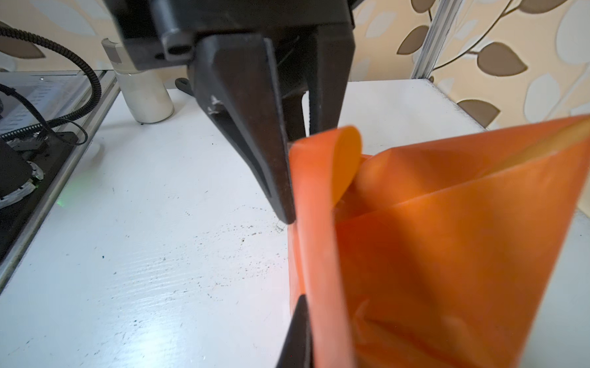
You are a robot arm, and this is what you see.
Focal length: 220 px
### What's the as-the-crow-flies distance from the spot at pixel (98, 18) to the spot at pixel (101, 132) in mm? Digits only.
226

### Next, the distance between the spot at pixel (176, 367) and the spot at pixel (312, 39). [mm] Digits only.
246

### which one closer to camera, the spot at pixel (238, 199) or the spot at pixel (249, 303)?
spot at pixel (249, 303)

### Camera-to-spot at pixel (312, 39) range in mm? Digits only.
88

